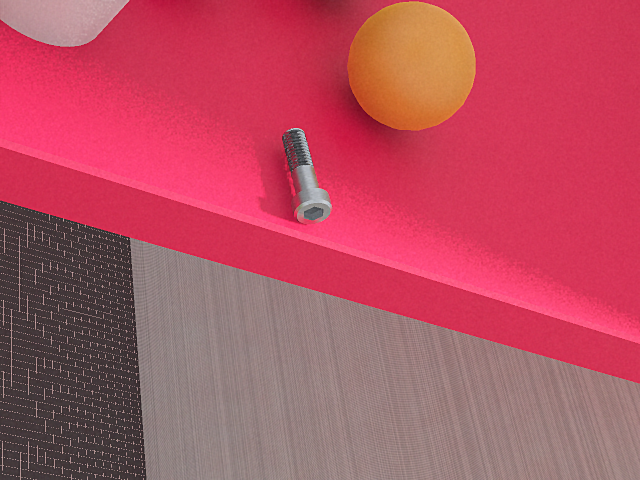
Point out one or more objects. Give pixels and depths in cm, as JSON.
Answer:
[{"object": "ball", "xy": [411, 65], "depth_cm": 56.6}]

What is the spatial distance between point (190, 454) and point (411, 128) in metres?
0.760

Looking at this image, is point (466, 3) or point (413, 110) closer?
point (413, 110)

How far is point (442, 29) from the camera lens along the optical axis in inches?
22.49

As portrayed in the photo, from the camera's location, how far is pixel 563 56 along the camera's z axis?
75.6 cm

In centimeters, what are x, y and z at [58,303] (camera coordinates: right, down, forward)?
(-27.8, 6.8, 142.4)

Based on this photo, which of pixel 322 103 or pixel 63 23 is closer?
pixel 63 23

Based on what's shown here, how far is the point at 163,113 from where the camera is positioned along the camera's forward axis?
1.710 ft

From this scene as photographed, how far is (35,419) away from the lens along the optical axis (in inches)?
51.84

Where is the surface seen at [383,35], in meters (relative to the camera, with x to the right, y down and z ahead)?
(0.027, -0.087, 0.571)

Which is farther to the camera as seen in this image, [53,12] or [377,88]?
[377,88]

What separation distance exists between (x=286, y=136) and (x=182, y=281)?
2.854 feet

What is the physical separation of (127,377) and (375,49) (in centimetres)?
90.4

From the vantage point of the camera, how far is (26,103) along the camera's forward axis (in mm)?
480

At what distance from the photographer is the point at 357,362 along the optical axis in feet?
3.570

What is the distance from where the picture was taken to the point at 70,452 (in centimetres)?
131.7

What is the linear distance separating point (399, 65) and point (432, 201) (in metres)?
0.064

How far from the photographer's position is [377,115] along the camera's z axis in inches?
23.07
